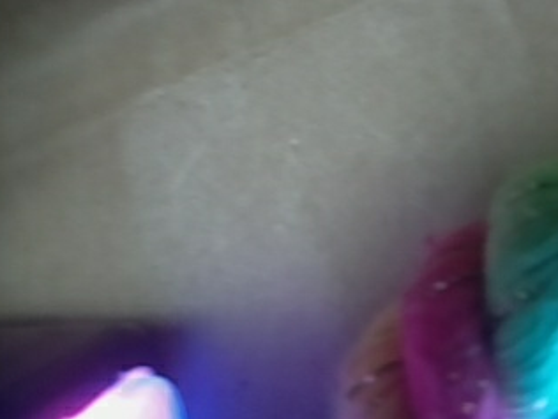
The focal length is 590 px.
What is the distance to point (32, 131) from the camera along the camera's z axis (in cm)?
7.5

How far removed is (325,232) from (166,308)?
0.021 m

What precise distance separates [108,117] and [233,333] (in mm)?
30

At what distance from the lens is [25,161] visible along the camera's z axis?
0.075 m

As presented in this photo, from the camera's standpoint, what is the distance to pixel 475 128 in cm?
6.4

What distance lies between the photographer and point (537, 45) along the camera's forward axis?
6.3 cm

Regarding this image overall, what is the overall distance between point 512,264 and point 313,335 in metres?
0.024

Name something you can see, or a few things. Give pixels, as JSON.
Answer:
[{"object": "multicolored rope", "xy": [551, 294]}]

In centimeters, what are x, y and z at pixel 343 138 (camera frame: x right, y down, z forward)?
(0.7, -0.8, 6.8)

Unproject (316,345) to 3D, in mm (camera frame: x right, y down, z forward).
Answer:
(4, 16, 69)

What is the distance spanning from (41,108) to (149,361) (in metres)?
0.033

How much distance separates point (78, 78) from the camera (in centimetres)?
7.3

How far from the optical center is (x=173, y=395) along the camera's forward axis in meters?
0.072

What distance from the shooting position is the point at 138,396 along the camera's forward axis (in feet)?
0.217

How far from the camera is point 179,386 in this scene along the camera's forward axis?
0.237ft
